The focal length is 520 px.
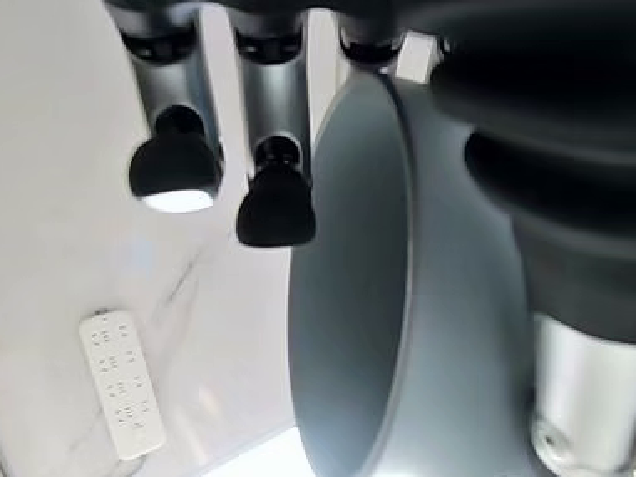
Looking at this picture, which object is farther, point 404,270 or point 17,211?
point 17,211

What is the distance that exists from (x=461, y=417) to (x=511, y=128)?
62mm

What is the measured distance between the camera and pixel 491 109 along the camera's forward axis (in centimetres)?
6.3

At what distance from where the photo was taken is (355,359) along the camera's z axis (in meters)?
0.177

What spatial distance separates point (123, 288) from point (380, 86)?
692mm

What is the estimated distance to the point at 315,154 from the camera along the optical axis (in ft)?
0.542

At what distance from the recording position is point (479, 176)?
0.074 meters

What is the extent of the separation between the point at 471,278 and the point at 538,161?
37 mm

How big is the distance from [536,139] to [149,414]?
0.769m

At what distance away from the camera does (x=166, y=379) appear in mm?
765

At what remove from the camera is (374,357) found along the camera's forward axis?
6.82 inches

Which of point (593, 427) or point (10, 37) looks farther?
point (10, 37)

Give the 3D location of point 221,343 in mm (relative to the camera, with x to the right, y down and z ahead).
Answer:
(-147, 161, 801)

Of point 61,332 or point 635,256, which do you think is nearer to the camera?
point 635,256

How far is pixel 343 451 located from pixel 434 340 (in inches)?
2.82

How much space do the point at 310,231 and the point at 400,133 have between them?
0.115 feet

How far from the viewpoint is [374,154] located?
153 mm

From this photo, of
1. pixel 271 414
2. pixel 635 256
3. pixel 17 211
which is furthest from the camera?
pixel 271 414

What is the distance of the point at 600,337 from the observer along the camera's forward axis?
0.238 feet

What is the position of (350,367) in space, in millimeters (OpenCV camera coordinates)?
(11, 44, 176)

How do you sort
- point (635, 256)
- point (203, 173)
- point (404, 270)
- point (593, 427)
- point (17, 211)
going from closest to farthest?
point (635, 256) < point (593, 427) < point (203, 173) < point (404, 270) < point (17, 211)

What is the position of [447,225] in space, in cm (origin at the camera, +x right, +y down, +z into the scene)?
(2.4, -0.3, 9.7)

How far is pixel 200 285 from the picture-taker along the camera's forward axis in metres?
0.791
